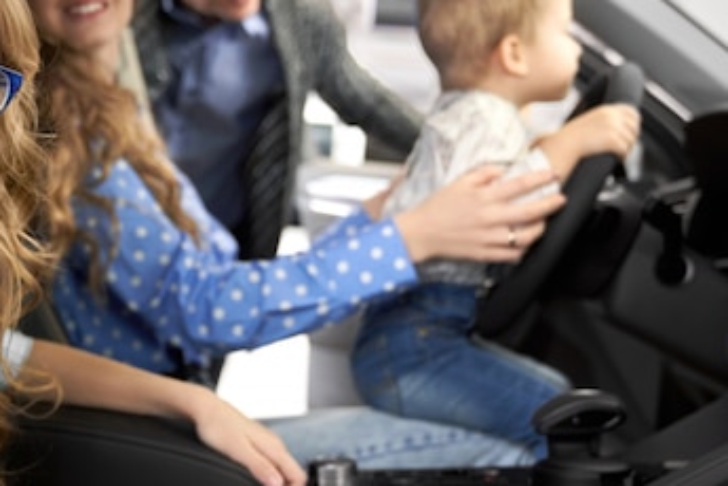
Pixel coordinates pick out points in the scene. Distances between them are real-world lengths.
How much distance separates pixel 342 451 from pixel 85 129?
1.69 ft

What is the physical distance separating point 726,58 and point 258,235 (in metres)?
0.69

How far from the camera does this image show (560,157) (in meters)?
1.91

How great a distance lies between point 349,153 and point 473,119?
23 cm

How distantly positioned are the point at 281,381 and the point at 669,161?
2.02 ft

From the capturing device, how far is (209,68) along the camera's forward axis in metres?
2.16

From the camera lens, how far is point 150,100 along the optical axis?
213cm

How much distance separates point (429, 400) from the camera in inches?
77.9

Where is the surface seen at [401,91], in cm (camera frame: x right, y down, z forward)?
(5, -20, 209)

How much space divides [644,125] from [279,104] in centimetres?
49

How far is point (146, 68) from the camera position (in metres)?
2.12

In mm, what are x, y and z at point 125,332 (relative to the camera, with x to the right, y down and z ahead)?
(-286, 108, 1900)

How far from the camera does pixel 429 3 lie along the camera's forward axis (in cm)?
208

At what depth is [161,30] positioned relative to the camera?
2.14 metres

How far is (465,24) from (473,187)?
26 centimetres

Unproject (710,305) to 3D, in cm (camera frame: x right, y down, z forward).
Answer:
(45, 8, 212)

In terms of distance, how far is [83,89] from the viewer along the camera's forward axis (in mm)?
1860

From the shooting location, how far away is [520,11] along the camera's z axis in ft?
6.70
